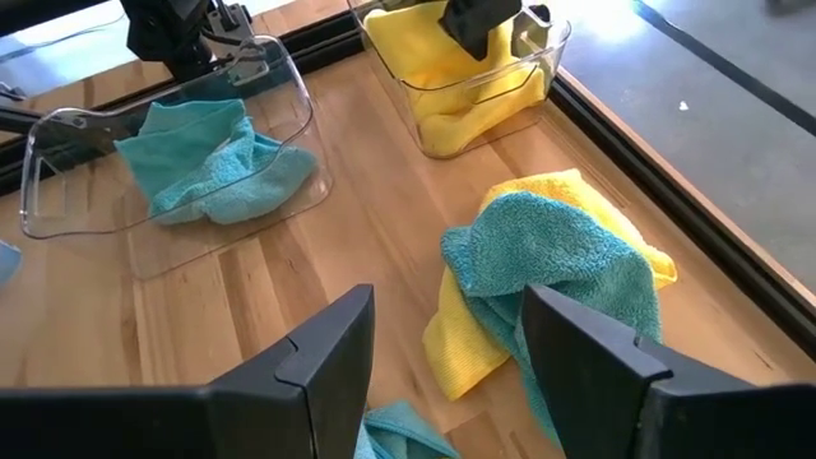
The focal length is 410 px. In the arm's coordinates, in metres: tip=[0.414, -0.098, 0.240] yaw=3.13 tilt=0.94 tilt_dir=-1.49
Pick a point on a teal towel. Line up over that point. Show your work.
Teal towel: pixel (548, 268)
Where the gripper would land: (471, 429)
Error right in the picture ≈ 0.061 m
Error up in the picture ≈ 0.090 m
Picture right, in the arm's axes = (cos(yaw), sin(yaw)) = (cos(3.13), sin(3.13)) = (-1.000, 0.012)
Picture up, in the arm's axes = (-sin(yaw), cos(yaw)) = (-0.012, -1.000)
Move = error right × picture right + error up × picture up = 0.061 × (-1.000, 0.012) + 0.090 × (-0.012, -1.000) = (-0.062, -0.089) m
New position = tip + move = (0.414, -0.098) + (-0.062, -0.089) = (0.352, -0.187) m
Distance to move = √((-0.062)² + (-0.089)²) = 0.108 m
Lined up before moving (within 0.02 m)? 0.108 ≥ 0.02, so no
